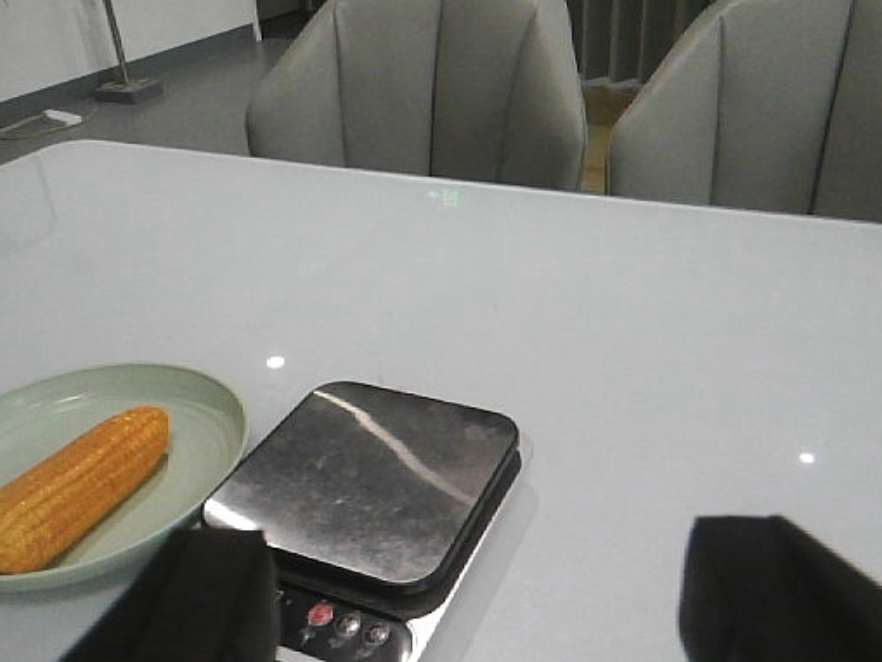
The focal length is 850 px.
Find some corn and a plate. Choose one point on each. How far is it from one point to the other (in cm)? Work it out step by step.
Corn: pixel (38, 515), depth ≈ 44.1 cm
Plate: pixel (7, 434), depth ≈ 55.1 cm
Gap in the image plane ≈ 8.0 cm
Depth gap = 55.1 - 44.1 = 11.0 cm
Distance = sqrt(gap in the image plane^2 + depth gap^2) = sqrt(8.0^2 + 11.0^2) = 13.6 cm
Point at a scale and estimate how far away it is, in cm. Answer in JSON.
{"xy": [373, 493], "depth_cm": 44.8}
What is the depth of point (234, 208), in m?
0.91
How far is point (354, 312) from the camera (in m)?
0.70
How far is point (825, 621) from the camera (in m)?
0.09
